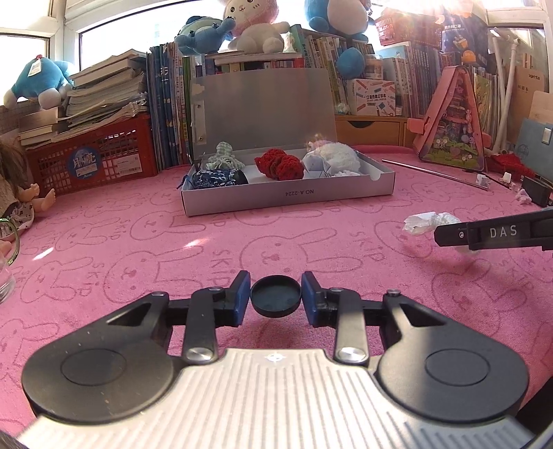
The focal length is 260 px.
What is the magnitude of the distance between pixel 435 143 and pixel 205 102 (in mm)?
525

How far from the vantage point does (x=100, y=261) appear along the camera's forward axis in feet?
0.768

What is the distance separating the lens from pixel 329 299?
0.107m

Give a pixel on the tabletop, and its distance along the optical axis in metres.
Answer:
(138, 242), 0.270 metres

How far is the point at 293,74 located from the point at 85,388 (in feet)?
1.992

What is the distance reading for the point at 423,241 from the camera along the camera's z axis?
9.65 inches

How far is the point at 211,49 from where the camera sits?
20.21 inches

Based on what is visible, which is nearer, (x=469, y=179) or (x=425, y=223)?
(x=425, y=223)

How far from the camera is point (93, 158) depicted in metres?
0.482

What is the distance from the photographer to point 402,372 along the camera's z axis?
1.91 inches

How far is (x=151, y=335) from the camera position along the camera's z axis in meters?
0.065

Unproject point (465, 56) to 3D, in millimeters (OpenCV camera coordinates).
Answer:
(610, -521, 541)

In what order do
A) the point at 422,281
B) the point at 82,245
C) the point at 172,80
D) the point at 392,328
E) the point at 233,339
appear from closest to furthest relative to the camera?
the point at 392,328
the point at 233,339
the point at 422,281
the point at 82,245
the point at 172,80

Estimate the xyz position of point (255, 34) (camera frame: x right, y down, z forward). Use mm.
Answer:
(-51, -456, 525)

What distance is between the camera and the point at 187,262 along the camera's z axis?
234mm

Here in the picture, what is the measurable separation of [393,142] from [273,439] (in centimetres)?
69.2

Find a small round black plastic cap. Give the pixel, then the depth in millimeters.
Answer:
(275, 299), 148 millimeters

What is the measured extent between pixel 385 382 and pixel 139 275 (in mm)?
231

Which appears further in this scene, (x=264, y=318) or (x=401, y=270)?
(x=401, y=270)
